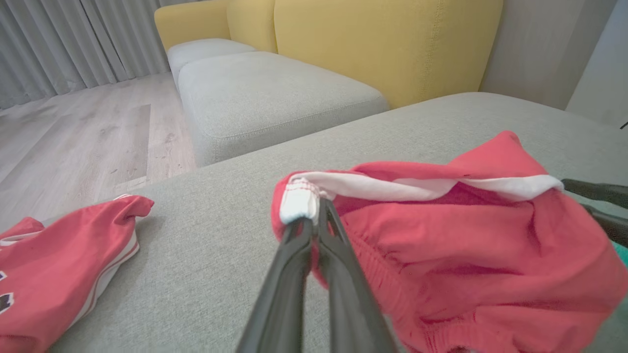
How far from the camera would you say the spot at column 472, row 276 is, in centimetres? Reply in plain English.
In camera coordinates, the spot at column 472, row 276 has a depth of 14.3 cm.
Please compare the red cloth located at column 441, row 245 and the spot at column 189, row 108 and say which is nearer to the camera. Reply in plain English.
Out of the red cloth located at column 441, row 245 and the spot at column 189, row 108, closest to the camera is the red cloth located at column 441, row 245.
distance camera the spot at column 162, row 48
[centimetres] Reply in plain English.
In camera coordinates, the spot at column 162, row 48 has a depth of 288.1 cm.
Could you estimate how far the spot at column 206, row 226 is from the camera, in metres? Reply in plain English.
The spot at column 206, row 226 sits 0.259 m from the camera.
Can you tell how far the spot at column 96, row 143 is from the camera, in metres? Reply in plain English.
Relative to the camera, the spot at column 96, row 143 sits at a depth of 1.416 m.
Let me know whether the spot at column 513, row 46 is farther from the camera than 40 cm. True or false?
true
